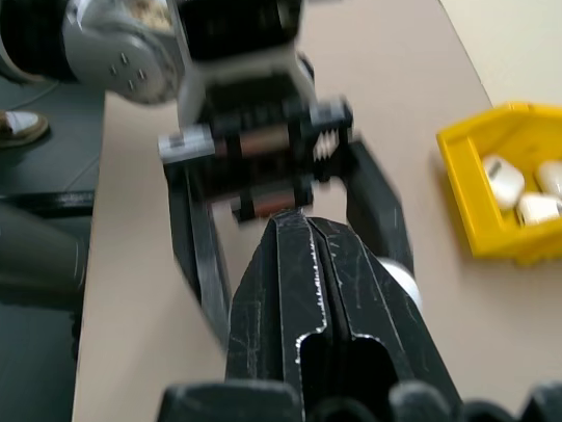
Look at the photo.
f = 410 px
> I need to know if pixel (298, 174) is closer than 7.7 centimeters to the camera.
no
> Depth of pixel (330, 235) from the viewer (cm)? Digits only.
8
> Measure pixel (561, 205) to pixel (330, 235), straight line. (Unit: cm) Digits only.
34
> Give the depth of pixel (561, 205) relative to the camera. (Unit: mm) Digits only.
341
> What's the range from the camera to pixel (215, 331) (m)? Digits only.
0.12
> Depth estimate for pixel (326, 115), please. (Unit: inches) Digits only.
6
